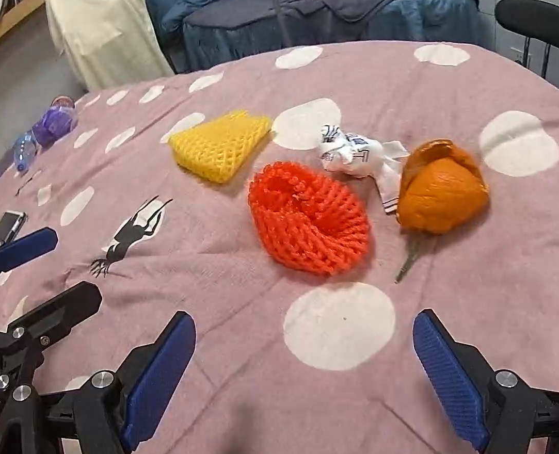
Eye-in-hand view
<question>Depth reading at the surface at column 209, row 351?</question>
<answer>0.169 m.</answer>
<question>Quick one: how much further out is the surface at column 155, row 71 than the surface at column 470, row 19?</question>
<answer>0.608 m.</answer>
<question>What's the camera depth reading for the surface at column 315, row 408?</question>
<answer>0.133 m.</answer>
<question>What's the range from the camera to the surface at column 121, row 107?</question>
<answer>0.661 m.</answer>
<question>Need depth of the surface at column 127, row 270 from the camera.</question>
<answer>0.225 m.</answer>
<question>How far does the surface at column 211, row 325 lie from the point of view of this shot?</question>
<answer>0.184 m.</answer>
